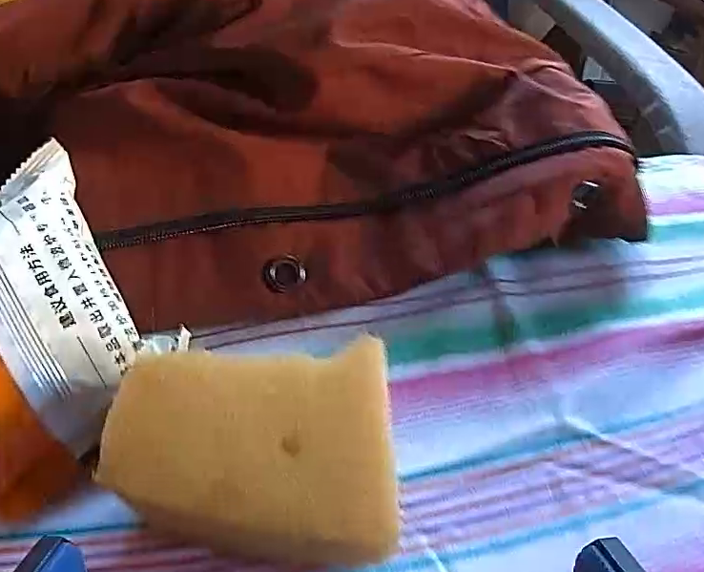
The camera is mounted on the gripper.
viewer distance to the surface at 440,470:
18.7 cm
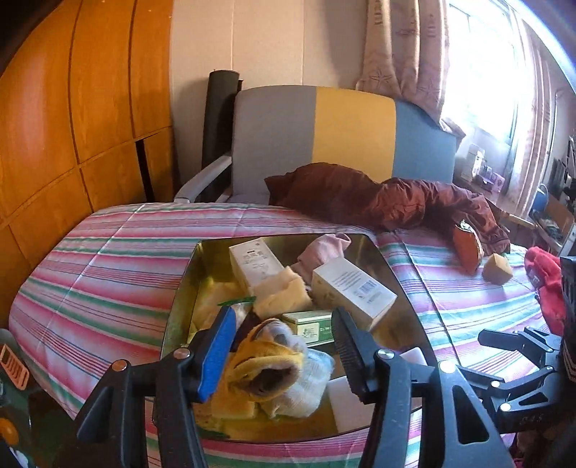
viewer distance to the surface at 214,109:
92.0 cm
